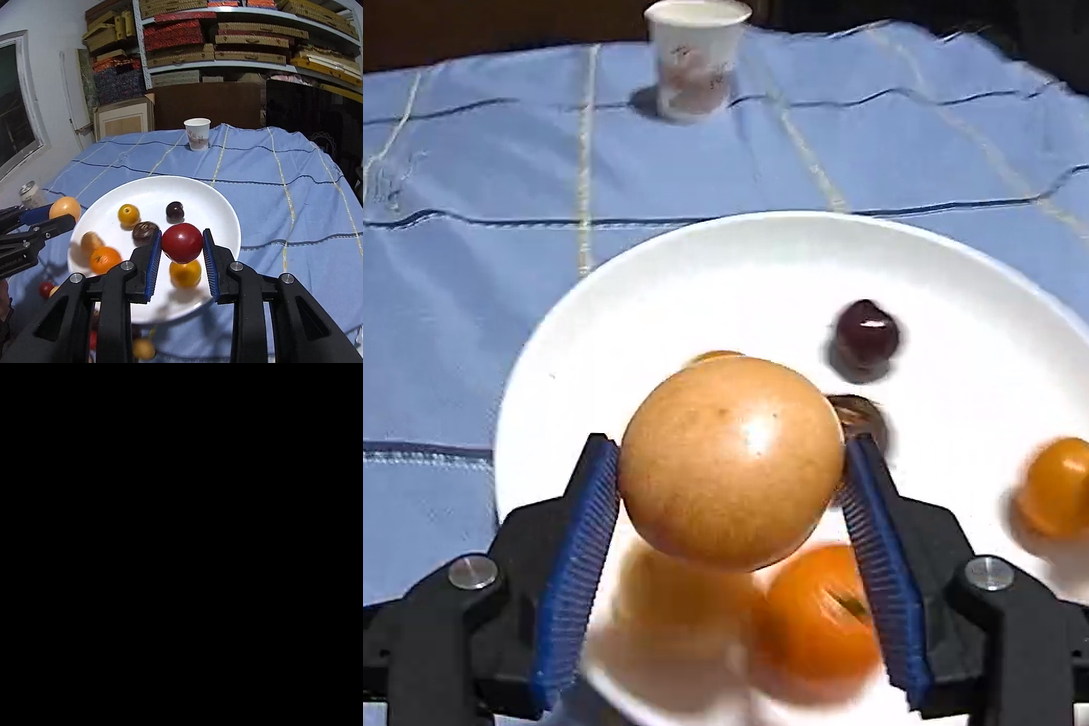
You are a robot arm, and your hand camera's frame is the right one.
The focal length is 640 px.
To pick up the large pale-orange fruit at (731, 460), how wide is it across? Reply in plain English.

Approximately 3.9 centimetres.

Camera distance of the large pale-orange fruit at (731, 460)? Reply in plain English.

I'd say 10.6 centimetres.

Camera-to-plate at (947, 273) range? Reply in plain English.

It's roughly 30.5 centimetres from the lens.

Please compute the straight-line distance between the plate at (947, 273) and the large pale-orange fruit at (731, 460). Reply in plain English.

About 22.9 centimetres.

